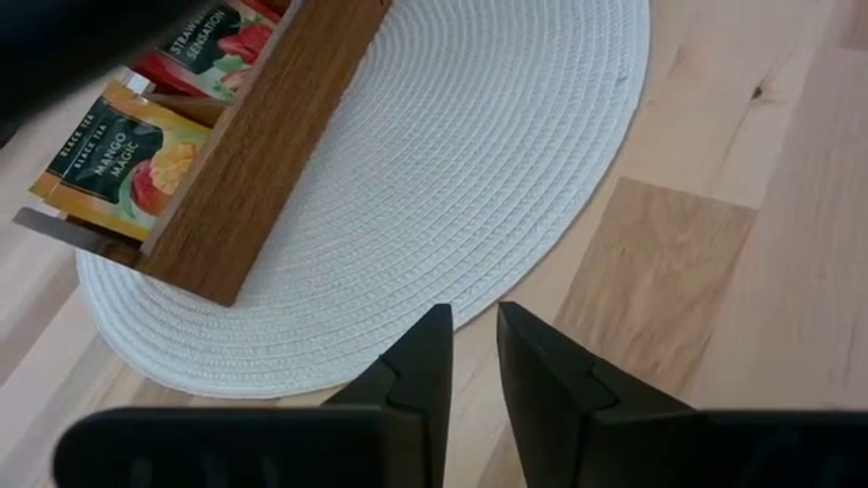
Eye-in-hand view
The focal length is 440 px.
Question: Are both of these false from the camera's view: 'the red strawberry tea sachet at x=204, y=61 is right of the gripper' and 'the gripper is left of the red strawberry tea sachet at x=204, y=61'?
a: no
b: yes
Answer: b

Question: For the red strawberry tea sachet at x=204, y=61 to be kept by the crop, which half of the frame should be trimmed off, left or right?
a: right
b: left
Answer: a

Question: If a curtain were drawn across the photo starting from the right edge, would the brown wooden box at x=197, y=252 be hidden before the centre is?
a: yes
b: no
Answer: b

